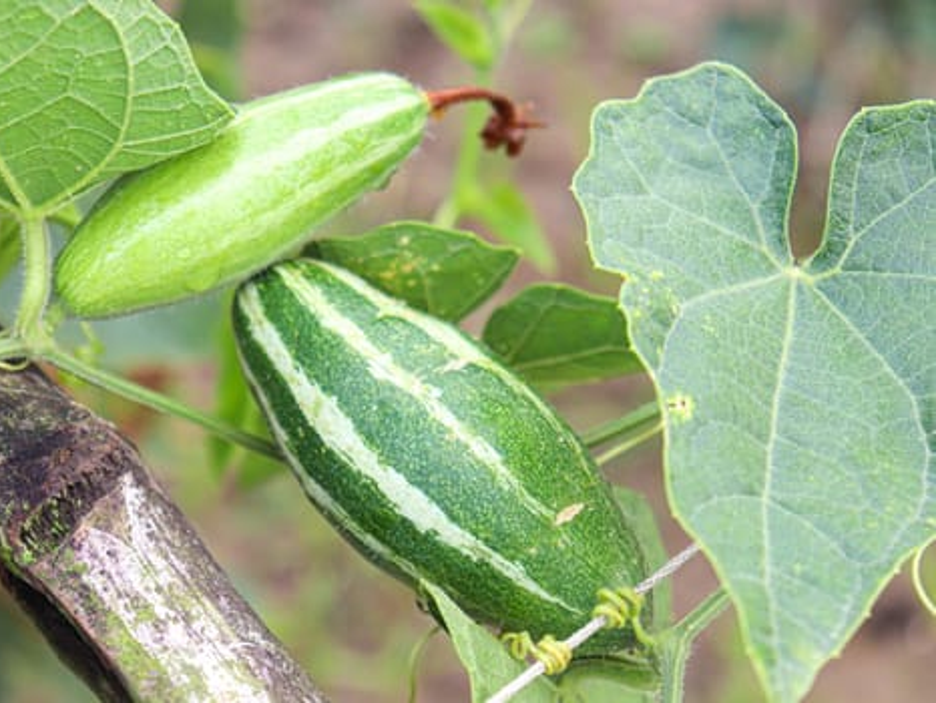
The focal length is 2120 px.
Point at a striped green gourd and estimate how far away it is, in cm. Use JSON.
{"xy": [430, 452], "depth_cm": 34.7}
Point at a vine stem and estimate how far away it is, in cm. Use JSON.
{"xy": [159, 402], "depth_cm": 37.4}
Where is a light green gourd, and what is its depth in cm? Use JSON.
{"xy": [240, 193], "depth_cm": 35.9}
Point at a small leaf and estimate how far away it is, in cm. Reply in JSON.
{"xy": [424, 266], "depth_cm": 39.6}
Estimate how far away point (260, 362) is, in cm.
36.9
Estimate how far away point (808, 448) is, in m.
0.317
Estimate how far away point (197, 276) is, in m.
0.362
